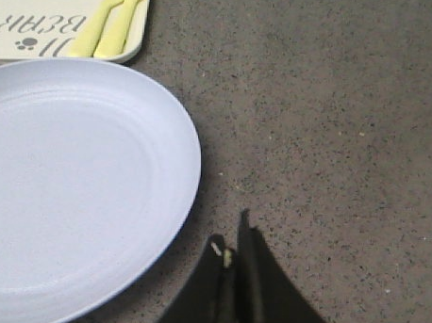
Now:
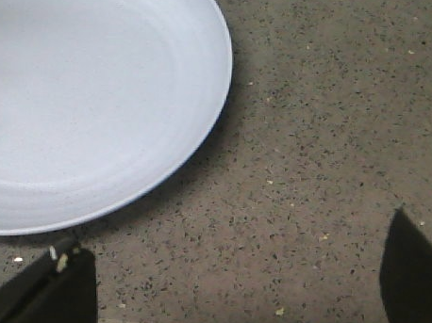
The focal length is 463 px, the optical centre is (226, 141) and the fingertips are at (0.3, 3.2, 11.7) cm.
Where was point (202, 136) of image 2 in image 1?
[176, 228]
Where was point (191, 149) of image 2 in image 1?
[167, 241]
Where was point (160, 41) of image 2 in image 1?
[136, 144]
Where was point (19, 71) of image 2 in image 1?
[7, 183]
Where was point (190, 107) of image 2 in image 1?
[166, 201]
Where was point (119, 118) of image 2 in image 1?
[101, 218]
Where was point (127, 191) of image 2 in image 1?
[110, 287]
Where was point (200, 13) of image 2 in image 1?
[169, 116]
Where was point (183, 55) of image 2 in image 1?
[157, 154]
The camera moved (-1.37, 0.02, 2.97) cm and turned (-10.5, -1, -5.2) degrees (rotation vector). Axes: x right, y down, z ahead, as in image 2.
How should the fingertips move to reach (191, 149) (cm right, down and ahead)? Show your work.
In image 1: (167, 241)
Lens distortion: small
Corrected for the turn = (167, 241) rotated by (10.5, 1, 5.2) degrees = (172, 149)
Shift in x = 172 - 191 = -19 px
Pixels from centre = 172 - 226 = -54 px
Depth = (focal length * move right - pixels from centre * move ahead) / shift = (463 * (-1.37) - (-54) * 2.97) / (-19) = (-634.31 - (-160.38)) / (-19) = -473.93 / (-19) = 24.9 cm
Right of the camera = (x - centre x) * depth / focal length = (191 - 226) * 24.9 / 463 = -1.9 cm
Down from the camera = (y - centre y) * depth / focal length = (149 - 141) * 24.9 / 463 = 0.4 cm
Offset = (right, down, depth) - fingertips = (-1.9, 0.4, 24.9) - (0.3, 3.2, 11.7) = (-2.2, -2.8, 13.2) cm
Would closing now pinch that exact spot? no
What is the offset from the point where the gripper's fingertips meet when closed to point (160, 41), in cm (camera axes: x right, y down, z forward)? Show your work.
In image 1: (136, 144)
Lens distortion: small
Corrected for the turn = (136, 144) rotated by (10.5, 1, 5.2) degrees = (147, 51)
Shift in x = 147 - 160 = -13 px
Pixels from centre = 147 - 226 = -79 px
Depth = (focal length * move right - pixels from centre * move ahead) / shift = (463 * (-1.37) - (-79) * 2.97) / (-13) = (-634.31 - (-234.63)) / (-13) = -399.68 / (-13) = 30.7 cm
Right of the camera = (x - centre x) * depth / focal length = (160 - 226) * 30.7 / 463 = -4.4 cm
Down from the camera = (y - centre y) * depth / focal length = (41 - 141) * 30.7 / 463 = -6.6 cm
Offset = (right, down, depth) - fingertips = (-4.4, -6.6, 30.7) - (0.3, 3.2, 11.7) = (-4.7, -9.8, 19.0) cm
Would closing now pinch that exact spot? no
